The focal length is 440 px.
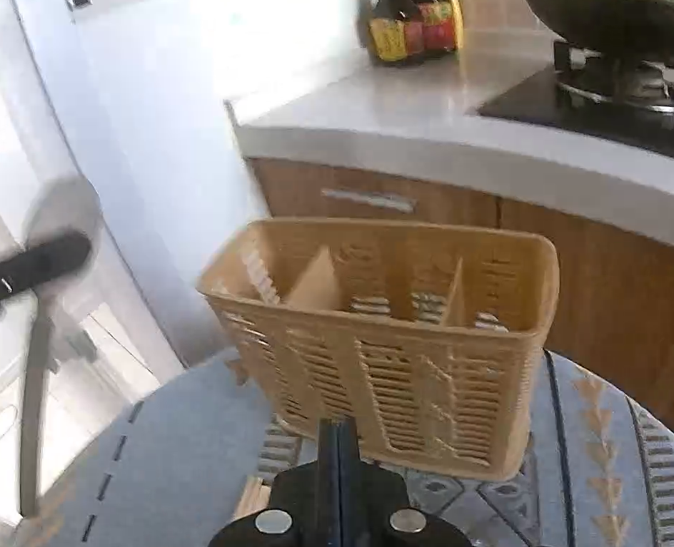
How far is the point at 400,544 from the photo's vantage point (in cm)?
6.9

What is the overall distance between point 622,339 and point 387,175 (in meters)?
0.336

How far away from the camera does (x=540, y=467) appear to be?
254mm

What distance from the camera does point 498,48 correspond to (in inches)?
32.07

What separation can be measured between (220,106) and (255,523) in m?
0.641

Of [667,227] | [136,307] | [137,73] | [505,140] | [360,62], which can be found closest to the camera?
[667,227]

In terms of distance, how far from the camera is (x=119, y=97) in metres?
0.490

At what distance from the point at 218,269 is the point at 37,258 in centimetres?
13.0

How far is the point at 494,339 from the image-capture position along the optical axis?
174 millimetres

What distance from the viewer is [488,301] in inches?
9.45

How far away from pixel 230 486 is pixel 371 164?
0.381 meters

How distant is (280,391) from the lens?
0.968 ft

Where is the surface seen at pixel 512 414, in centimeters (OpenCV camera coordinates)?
(9.1, 7.1, 20.6)

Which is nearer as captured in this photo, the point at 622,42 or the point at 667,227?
the point at 667,227

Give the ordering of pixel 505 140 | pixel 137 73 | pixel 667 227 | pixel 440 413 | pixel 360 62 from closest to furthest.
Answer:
pixel 440 413 < pixel 667 227 < pixel 505 140 < pixel 137 73 < pixel 360 62

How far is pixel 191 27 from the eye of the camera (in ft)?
1.752

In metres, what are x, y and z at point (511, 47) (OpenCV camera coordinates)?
(0.366, -0.495, 0.802)

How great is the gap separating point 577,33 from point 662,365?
0.434 m

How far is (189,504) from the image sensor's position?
0.957 ft

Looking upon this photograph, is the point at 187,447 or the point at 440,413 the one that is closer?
the point at 440,413

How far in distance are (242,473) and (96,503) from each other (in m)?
0.147

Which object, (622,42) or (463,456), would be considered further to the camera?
(622,42)

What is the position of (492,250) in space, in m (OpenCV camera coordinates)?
(0.082, -0.014, 0.225)
